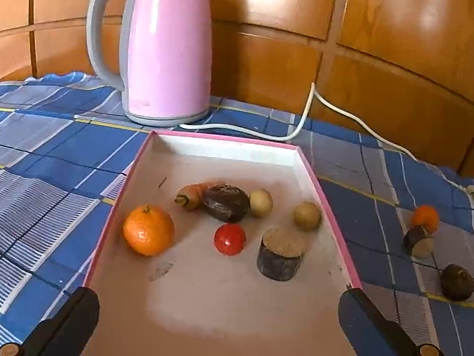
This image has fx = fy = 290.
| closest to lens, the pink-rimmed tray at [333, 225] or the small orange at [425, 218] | the pink-rimmed tray |
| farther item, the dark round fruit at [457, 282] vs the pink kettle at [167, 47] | the pink kettle |
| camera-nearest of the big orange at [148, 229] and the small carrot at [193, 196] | the big orange |
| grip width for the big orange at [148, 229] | 38 millimeters |
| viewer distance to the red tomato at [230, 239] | 215 millimeters |
